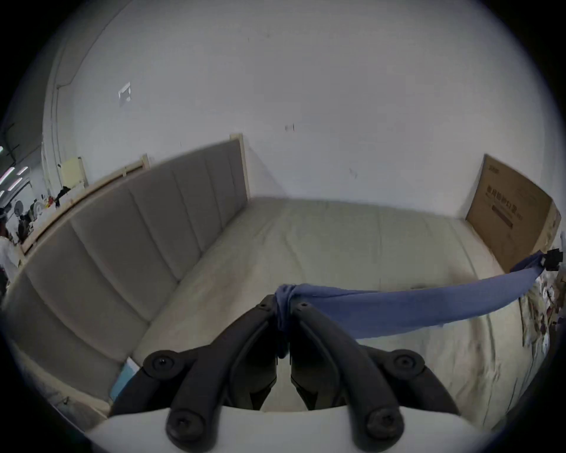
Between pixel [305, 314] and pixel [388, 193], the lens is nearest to pixel [305, 314].
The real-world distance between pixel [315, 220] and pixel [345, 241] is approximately 18.0 centimeters.
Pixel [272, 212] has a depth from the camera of 80.5 centimeters.
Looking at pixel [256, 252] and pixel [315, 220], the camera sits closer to pixel [256, 252].
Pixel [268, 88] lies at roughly 63.5 centimeters from the camera.
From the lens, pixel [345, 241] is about 59.4 centimeters away.
